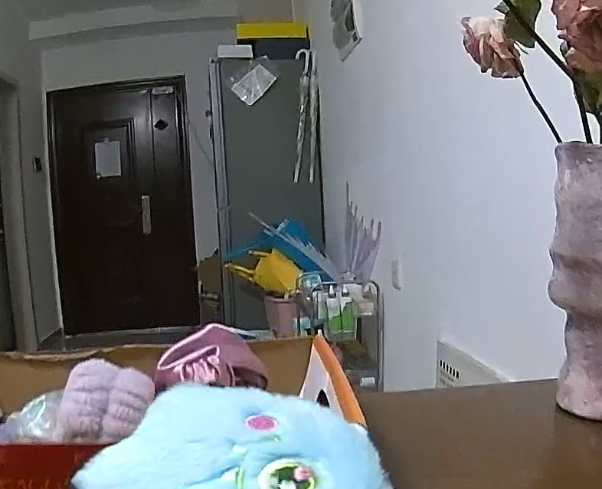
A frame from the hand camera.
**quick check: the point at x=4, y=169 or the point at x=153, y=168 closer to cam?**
the point at x=4, y=169

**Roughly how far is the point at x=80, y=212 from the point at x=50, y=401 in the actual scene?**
447 centimeters

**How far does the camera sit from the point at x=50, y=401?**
35 centimeters

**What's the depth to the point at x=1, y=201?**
367 centimeters

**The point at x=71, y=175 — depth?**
446 centimeters

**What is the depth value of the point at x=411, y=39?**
155 centimeters

